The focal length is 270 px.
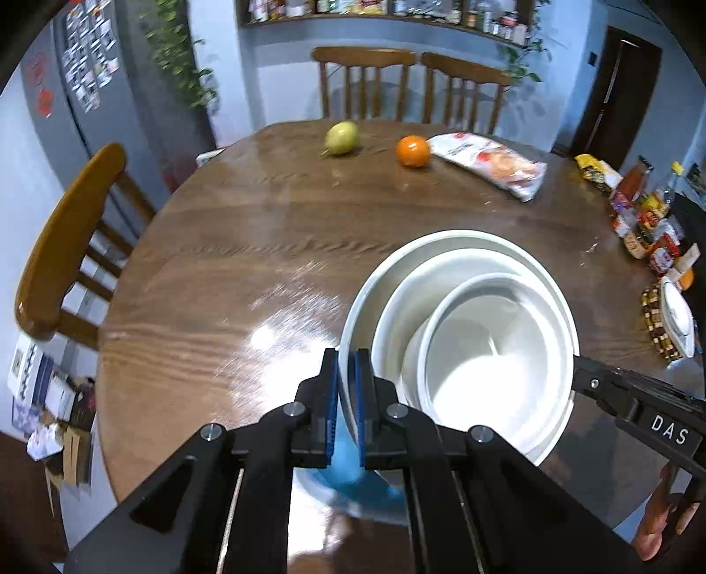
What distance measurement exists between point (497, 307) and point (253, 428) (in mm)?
129

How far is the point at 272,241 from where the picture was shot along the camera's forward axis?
33.0 centimetres

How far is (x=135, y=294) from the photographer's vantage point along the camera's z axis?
0.28 m

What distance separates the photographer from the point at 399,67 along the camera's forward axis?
93.5cm

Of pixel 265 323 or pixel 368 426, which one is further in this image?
pixel 265 323

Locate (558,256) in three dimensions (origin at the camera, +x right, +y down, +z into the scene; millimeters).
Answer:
(316, -49, 330)

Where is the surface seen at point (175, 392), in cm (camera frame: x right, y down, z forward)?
(-18.3, 10.6, 21.9)

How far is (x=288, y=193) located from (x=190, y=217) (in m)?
0.17

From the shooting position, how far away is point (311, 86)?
108.8cm

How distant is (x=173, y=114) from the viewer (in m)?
0.80

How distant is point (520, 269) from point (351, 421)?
120 mm

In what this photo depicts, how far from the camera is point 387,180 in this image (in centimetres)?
40.6

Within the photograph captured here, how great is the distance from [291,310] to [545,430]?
0.25 metres

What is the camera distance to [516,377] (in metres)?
0.13

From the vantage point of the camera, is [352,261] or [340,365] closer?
[340,365]

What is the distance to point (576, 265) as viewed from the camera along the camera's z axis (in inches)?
12.71

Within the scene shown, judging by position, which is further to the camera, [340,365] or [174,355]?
[174,355]
